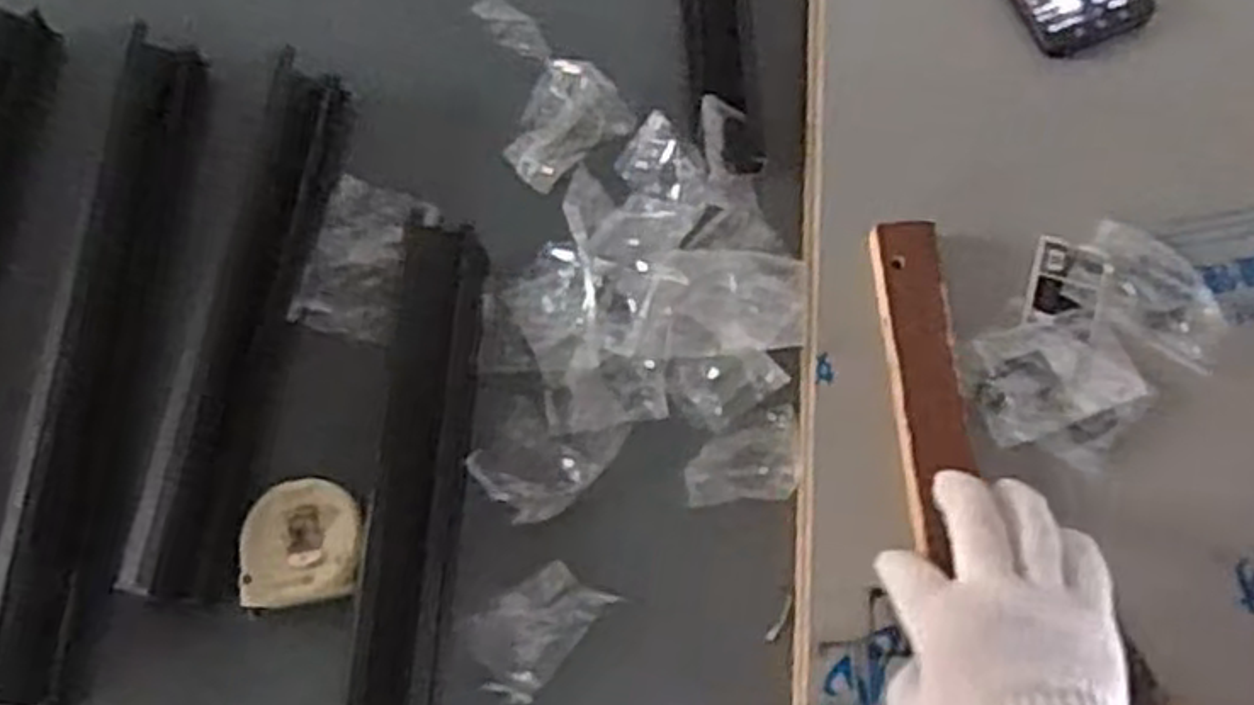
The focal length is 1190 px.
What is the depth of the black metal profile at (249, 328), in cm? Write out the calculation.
Edges: (312, 76), (165, 604)
Real size ≈ 31.3 cm
Size in the image = √((312 − 165)² + (604 − 76)²) = 548 px
Depth = focal length × real size ÷ size in the image = 1190 × 31.3 ÷ 548 = 68.0 cm
